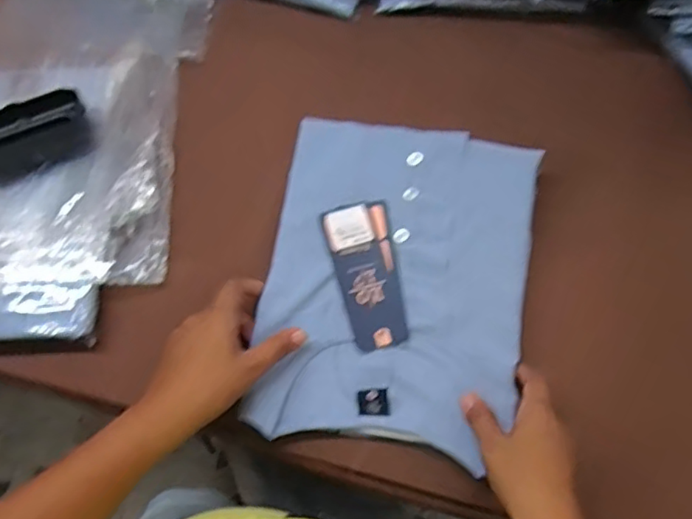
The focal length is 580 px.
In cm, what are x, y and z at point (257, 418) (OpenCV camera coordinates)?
(-6.9, 12.3, 45.1)

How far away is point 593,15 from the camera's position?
0.599 m

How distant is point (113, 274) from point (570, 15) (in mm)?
518

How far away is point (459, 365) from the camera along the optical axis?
1.536 ft

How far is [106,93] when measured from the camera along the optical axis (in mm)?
556

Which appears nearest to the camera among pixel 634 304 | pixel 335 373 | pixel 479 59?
pixel 335 373

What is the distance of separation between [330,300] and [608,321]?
263mm

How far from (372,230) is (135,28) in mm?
337

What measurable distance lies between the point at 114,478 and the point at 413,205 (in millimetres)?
306

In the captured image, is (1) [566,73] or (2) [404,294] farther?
(1) [566,73]

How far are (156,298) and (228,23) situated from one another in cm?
29.6

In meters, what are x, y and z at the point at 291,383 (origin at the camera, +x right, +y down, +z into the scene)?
(-0.044, 0.100, 0.469)

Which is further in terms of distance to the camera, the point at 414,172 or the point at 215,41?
the point at 215,41

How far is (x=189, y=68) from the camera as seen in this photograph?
0.580m

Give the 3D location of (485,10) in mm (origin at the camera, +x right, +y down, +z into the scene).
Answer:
(147, -264, 618)

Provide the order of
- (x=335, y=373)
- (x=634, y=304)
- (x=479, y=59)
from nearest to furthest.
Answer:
1. (x=335, y=373)
2. (x=634, y=304)
3. (x=479, y=59)

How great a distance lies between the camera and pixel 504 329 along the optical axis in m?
0.477

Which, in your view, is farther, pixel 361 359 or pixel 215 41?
pixel 215 41

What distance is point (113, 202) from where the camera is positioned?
19.47 inches

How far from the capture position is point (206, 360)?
1.372ft

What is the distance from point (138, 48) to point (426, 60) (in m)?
0.291

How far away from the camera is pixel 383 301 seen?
0.482 m

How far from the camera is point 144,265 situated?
0.510 meters
